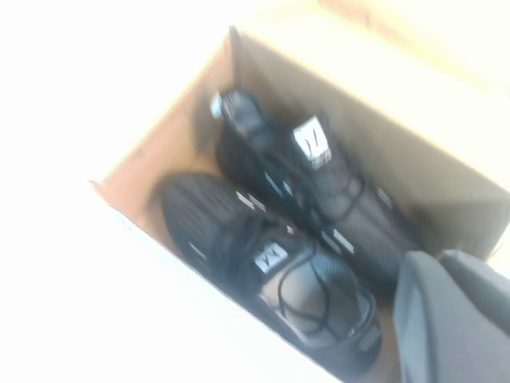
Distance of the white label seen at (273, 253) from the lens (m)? It's about 0.418 m away.
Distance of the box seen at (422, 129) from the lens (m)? It's about 0.434 m away.
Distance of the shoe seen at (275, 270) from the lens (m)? It's about 0.410 m away.
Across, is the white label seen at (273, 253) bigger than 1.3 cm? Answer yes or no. Yes.
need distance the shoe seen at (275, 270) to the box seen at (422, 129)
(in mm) I get 184 mm.
